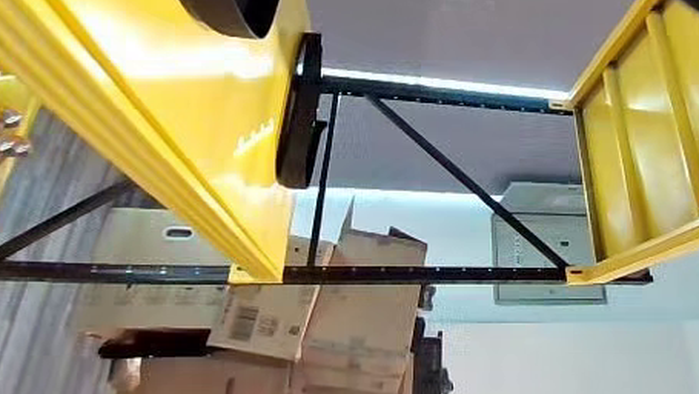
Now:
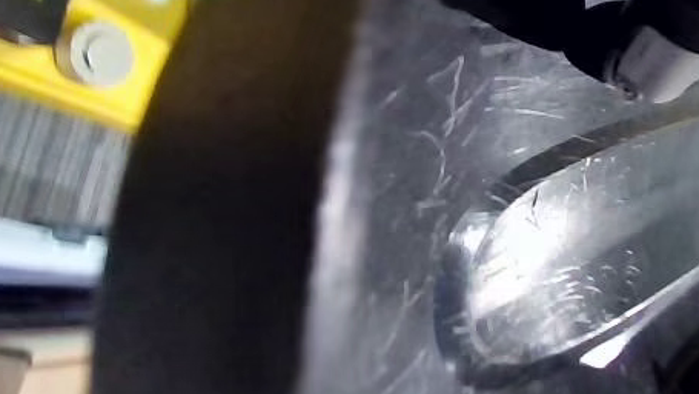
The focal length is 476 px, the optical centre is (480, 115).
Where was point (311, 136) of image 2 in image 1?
moved
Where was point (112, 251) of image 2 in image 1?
moved
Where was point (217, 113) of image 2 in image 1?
moved
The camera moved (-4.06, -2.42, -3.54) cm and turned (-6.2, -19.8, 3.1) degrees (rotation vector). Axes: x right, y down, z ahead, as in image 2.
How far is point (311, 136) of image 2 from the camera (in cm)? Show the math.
In image 1: it moved, so can't triangulate
Depth ≈ 6.8 cm
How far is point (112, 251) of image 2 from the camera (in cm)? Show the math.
In image 1: it moved, so can't triangulate
Depth ≈ 7.5 cm
